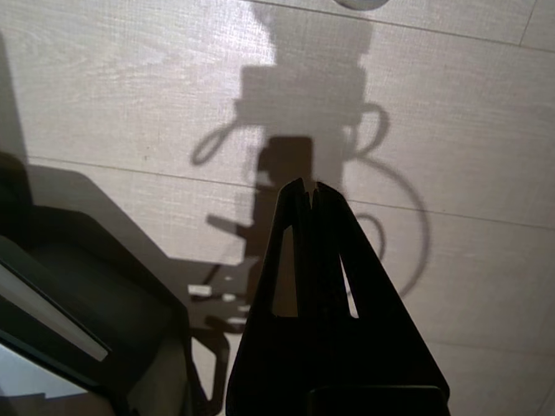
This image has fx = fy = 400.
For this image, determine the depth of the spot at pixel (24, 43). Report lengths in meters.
0.410 m.
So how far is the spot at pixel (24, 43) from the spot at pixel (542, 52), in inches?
21.1 in.
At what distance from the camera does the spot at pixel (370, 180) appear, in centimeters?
47.1 cm.
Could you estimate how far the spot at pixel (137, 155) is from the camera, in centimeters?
45.9 cm.
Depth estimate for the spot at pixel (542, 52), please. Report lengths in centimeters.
41.3 cm.
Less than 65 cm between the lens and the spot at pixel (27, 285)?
Yes.
